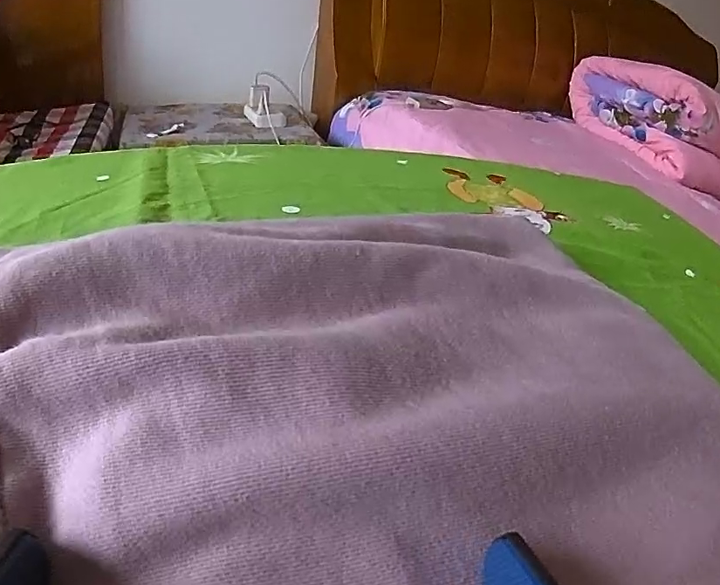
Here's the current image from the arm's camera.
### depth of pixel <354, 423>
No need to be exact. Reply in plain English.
The distance from the camera to pixel <354, 423> is 12cm.

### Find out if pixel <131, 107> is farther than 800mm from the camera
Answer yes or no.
Yes.

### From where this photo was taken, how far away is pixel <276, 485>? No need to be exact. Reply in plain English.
The distance between the lens and pixel <276, 485> is 11cm.

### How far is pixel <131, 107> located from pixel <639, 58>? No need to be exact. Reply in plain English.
The 3D distance between pixel <131, 107> and pixel <639, 58> comes to 182cm.

